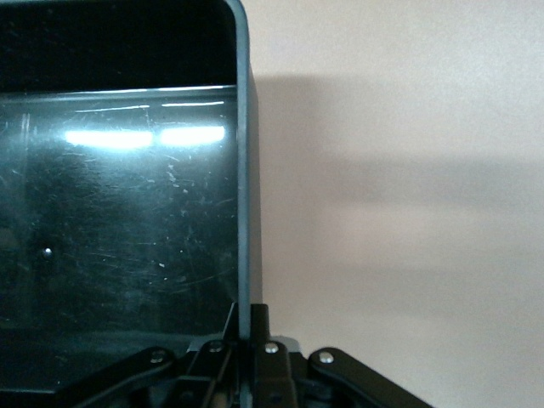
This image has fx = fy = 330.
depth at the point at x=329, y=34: 7.3in.
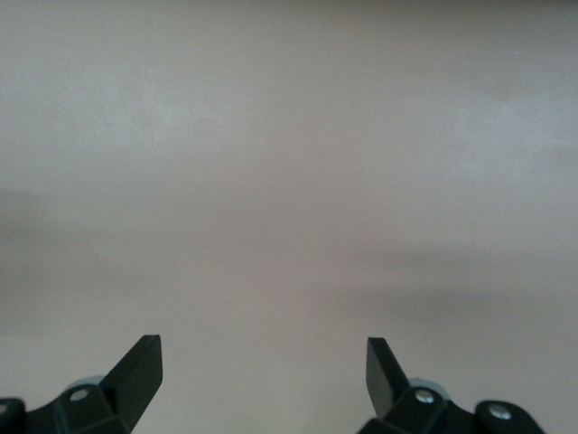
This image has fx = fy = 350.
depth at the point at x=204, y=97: 21.1in.
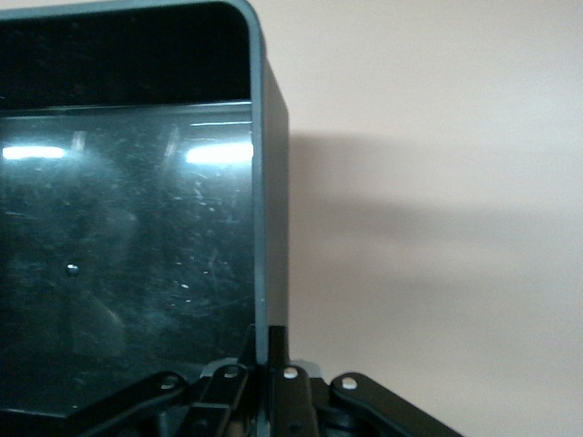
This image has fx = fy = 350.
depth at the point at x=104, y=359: 9.7in.
